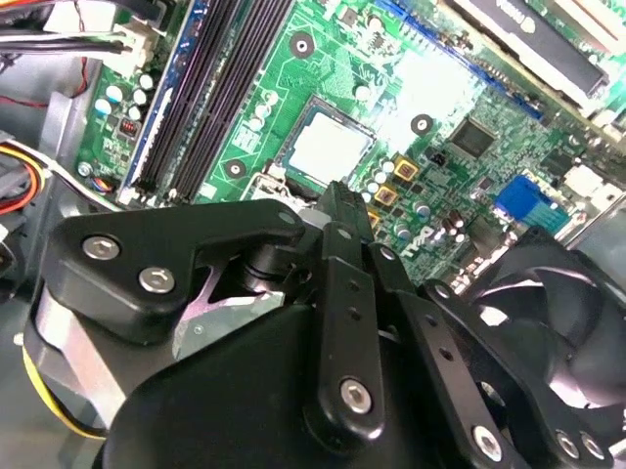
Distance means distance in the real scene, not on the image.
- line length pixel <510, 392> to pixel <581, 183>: 15.1 centimeters
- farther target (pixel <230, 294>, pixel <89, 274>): Pixel <230, 294>
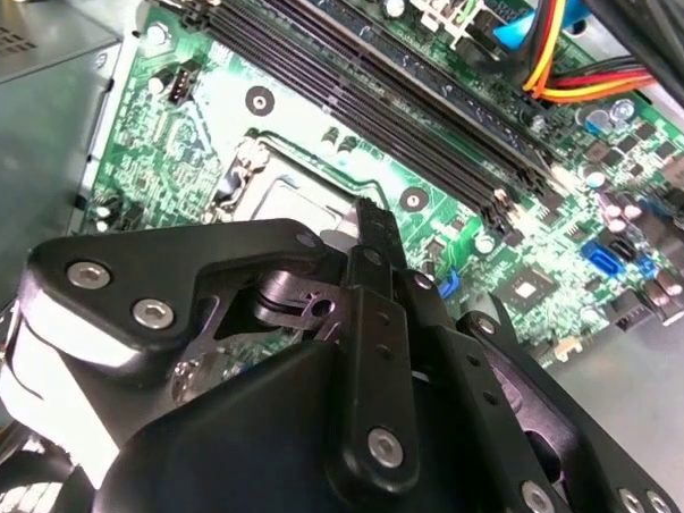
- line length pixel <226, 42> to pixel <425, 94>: 7.4 centimeters
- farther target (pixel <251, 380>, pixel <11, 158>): Pixel <11, 158>
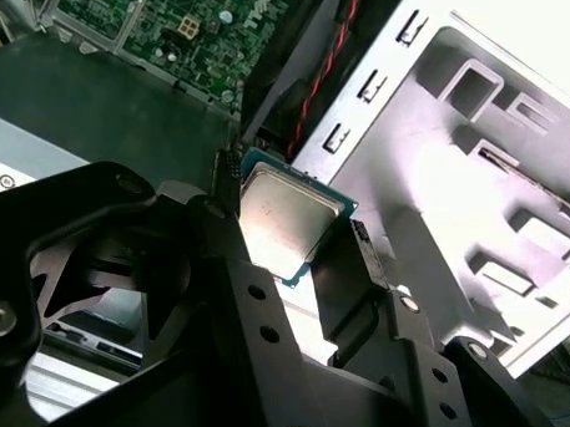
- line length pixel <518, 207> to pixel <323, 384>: 36.1 centimeters
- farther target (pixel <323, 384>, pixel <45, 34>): Pixel <45, 34>
